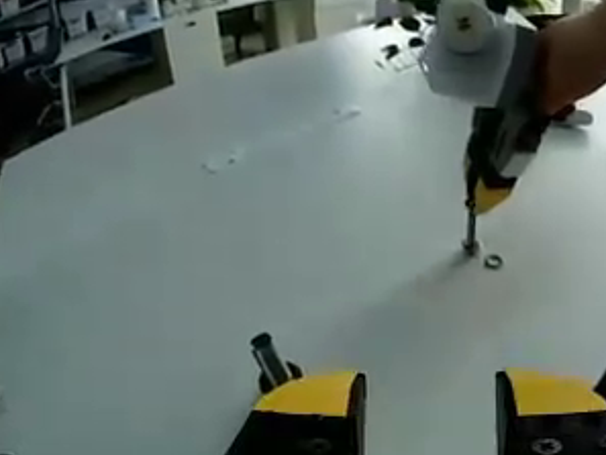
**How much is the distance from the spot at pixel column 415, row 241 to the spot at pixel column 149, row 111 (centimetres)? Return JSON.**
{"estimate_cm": 81}

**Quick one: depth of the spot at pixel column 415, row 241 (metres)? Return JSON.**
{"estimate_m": 0.45}

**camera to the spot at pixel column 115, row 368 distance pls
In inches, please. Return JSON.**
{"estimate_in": 15}

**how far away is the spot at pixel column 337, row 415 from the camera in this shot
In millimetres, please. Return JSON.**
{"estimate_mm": 91}

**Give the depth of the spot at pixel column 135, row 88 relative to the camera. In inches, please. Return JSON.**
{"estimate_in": 166}

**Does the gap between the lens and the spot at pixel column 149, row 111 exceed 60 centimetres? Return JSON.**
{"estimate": true}

